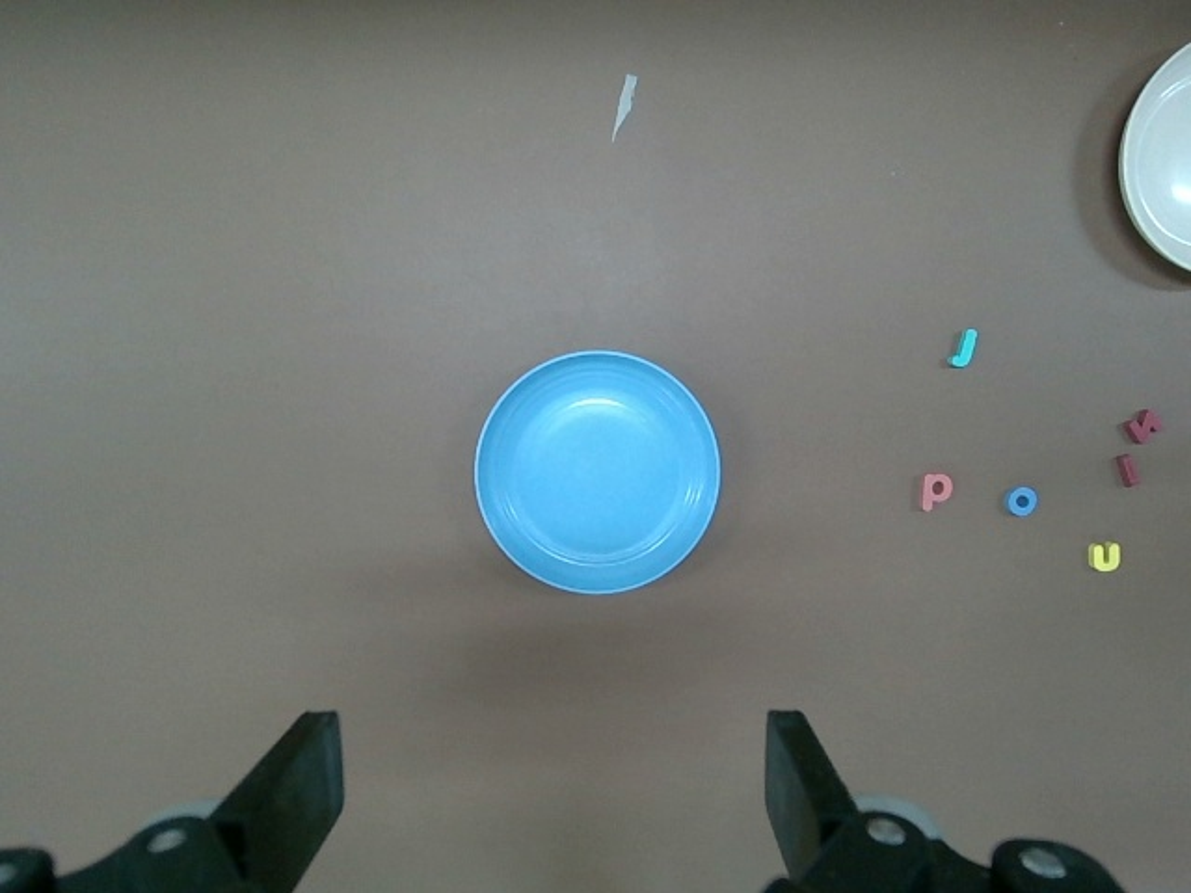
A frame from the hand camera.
Input: Not the length, the width: how wide is the blue plate @ (x=598, y=454)? In centimetres, please.
Output: 19.6 centimeters
Input: Estimate depth: the blue plate @ (x=598, y=454). In centimetres, please.
Output: 59.7 centimeters
